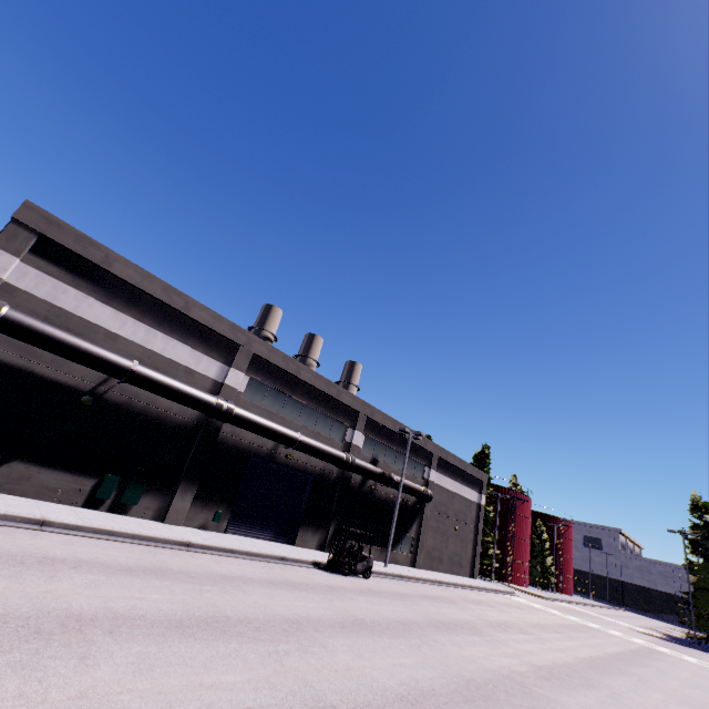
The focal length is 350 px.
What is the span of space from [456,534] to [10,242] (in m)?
39.9

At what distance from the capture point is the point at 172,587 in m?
9.32

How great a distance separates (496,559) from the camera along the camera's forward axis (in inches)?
1911

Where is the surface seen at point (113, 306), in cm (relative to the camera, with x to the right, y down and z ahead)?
(-1153, -231, 1697)

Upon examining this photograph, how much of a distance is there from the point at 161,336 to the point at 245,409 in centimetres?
617

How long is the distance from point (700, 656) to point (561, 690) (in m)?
30.9

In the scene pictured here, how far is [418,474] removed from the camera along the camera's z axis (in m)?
32.8

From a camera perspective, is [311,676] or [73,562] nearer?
[311,676]

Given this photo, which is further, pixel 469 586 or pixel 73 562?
pixel 469 586

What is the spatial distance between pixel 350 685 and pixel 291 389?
59.0ft

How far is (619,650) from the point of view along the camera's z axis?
19359 mm

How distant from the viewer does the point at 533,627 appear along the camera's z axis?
1902cm

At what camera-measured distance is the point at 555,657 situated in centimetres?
1359

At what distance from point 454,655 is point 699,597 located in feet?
141

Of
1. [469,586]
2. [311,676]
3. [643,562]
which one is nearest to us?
[311,676]

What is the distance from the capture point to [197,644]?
662cm

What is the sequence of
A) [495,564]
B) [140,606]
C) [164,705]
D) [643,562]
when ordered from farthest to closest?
1. [643,562]
2. [495,564]
3. [140,606]
4. [164,705]

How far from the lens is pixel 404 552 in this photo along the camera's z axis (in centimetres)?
3020

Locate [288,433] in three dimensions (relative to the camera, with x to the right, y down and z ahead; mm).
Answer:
(-3986, 4790, 21438)

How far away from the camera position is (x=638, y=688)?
490 inches

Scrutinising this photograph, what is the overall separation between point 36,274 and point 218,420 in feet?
33.2

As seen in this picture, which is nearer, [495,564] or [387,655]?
[387,655]

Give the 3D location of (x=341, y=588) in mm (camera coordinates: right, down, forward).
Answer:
(-545, 10017, 15156)
